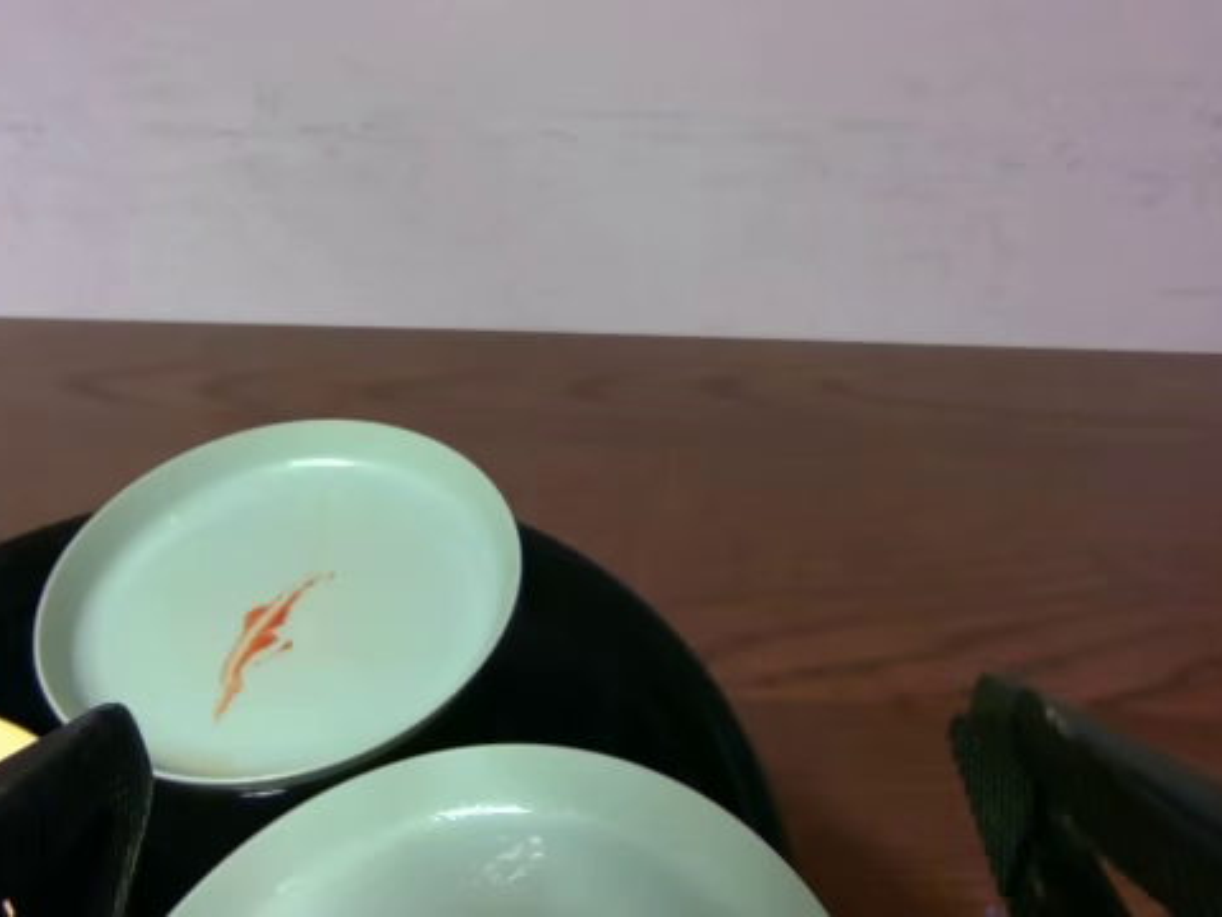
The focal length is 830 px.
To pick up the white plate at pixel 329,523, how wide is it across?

7.0in.

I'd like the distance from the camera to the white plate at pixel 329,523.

14.2in.

